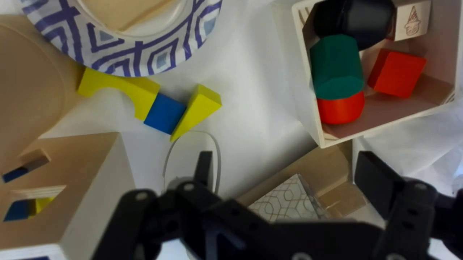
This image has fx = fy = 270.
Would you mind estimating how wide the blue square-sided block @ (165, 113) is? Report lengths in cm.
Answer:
2.9 centimeters
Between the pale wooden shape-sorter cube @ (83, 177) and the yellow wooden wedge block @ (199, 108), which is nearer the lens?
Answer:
the pale wooden shape-sorter cube
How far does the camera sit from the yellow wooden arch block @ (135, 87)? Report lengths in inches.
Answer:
9.1 inches
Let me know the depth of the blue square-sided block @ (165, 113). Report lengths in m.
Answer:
0.256 meters
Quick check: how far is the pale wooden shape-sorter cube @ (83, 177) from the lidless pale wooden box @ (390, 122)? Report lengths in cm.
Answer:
27.0 centimeters
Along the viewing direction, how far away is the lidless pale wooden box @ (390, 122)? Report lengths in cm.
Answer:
24.8 centimeters
